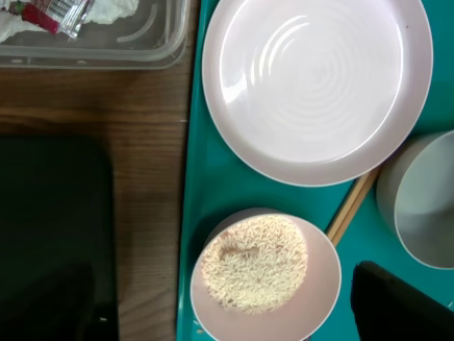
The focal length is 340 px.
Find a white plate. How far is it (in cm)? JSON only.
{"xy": [318, 49], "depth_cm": 27.3}
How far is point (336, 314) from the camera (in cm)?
33.1
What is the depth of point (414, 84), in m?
0.279
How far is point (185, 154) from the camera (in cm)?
28.1
